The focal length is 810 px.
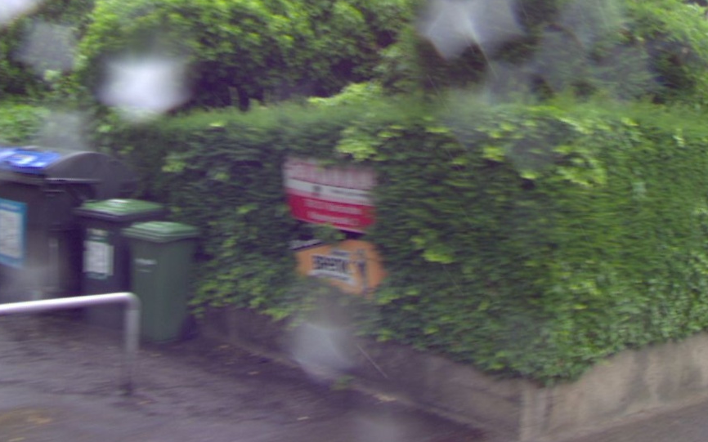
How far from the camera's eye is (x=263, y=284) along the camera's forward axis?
6.31 m

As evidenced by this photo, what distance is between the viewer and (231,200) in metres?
6.57

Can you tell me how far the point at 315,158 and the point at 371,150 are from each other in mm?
588

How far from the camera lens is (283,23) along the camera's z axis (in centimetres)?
759

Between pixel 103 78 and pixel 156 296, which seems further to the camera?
pixel 103 78

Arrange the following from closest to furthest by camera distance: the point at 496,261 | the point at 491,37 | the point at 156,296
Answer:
the point at 496,261
the point at 491,37
the point at 156,296

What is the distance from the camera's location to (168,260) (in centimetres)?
638

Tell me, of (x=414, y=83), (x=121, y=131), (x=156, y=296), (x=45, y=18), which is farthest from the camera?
(x=45, y=18)

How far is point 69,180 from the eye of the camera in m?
6.86

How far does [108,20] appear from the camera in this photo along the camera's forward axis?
8.09 metres

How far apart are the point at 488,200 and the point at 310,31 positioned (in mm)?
3696

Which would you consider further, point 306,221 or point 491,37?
point 306,221

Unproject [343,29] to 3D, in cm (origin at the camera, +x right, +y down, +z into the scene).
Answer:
(-11, -181, 800)

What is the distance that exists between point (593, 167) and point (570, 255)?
19.5 inches

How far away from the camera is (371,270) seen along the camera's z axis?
18.8 feet

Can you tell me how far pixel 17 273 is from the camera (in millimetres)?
7030

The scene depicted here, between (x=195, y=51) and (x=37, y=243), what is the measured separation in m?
2.24

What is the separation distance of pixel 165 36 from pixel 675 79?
435 centimetres

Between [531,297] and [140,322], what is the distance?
3.29 metres

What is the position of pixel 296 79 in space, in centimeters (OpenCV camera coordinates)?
(-58, -134, 799)

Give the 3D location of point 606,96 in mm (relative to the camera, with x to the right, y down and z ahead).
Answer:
(1741, -846, 6020)

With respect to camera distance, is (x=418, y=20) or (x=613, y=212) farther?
(x=418, y=20)

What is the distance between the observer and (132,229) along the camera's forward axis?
6476 millimetres
